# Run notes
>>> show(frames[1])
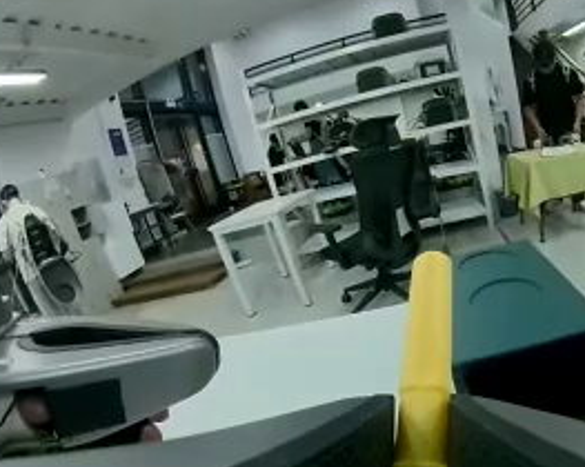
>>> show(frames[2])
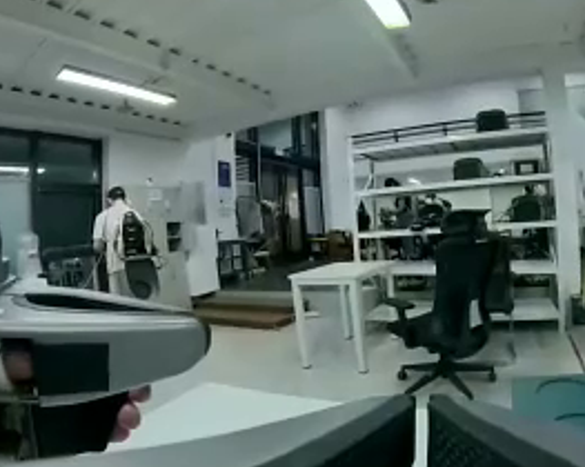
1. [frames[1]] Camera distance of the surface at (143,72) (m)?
4.21
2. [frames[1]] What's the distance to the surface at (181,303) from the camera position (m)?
3.77
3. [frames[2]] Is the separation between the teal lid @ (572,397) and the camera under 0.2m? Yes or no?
No
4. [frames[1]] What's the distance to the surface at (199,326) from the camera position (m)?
3.00
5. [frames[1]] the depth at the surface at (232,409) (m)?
0.45
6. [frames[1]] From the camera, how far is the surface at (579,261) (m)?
1.59
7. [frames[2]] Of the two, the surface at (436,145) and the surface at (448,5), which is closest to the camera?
surface at (448,5)
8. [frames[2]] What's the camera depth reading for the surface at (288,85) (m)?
4.16
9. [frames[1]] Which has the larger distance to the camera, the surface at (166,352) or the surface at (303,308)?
surface at (303,308)
